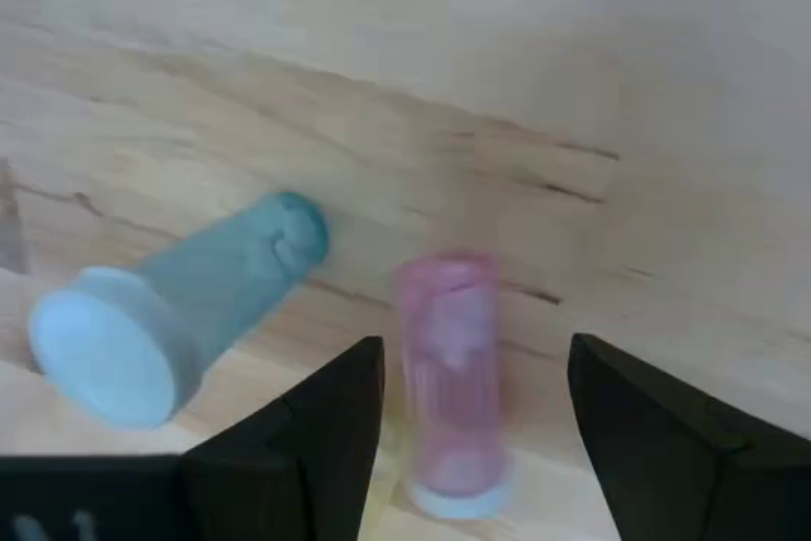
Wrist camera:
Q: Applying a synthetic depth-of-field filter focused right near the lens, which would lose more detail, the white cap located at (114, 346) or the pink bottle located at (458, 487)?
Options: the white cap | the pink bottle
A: the pink bottle
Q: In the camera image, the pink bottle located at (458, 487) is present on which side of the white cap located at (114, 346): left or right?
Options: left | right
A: right
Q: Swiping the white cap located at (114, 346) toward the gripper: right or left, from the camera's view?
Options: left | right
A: right
